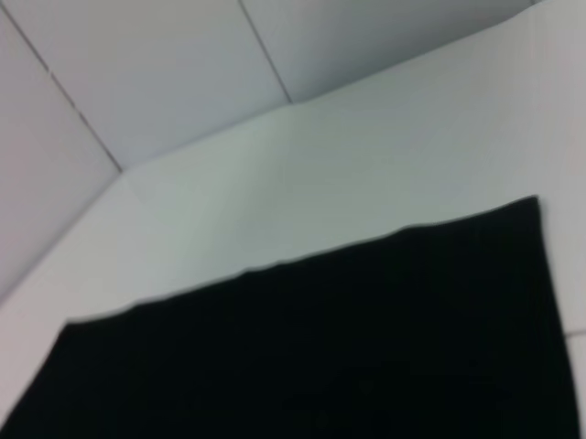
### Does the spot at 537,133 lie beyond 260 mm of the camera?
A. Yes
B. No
A. Yes

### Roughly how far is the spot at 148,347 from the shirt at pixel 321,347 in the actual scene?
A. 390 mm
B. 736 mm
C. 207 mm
C. 207 mm

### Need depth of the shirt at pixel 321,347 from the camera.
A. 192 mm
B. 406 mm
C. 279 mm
B. 406 mm

